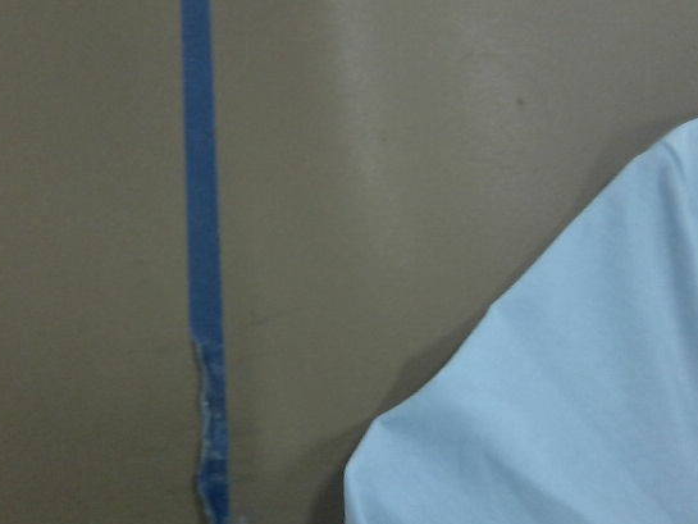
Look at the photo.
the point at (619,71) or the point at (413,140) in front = point at (413,140)
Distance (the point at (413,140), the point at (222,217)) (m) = 0.075
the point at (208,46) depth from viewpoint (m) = 0.205
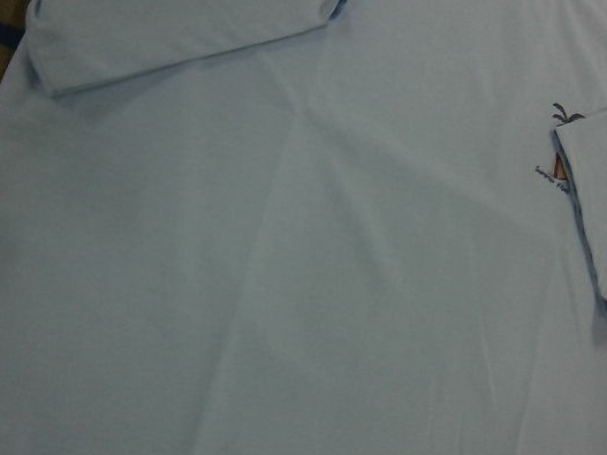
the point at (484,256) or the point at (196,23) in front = point at (196,23)
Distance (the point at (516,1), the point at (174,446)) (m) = 0.338
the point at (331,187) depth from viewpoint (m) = 0.274
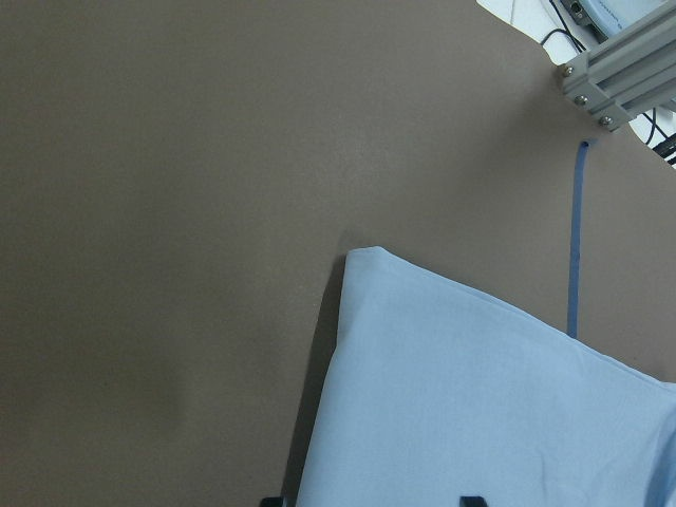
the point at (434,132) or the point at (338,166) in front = point at (338,166)
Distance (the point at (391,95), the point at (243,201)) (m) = 0.127
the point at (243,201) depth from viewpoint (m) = 0.233
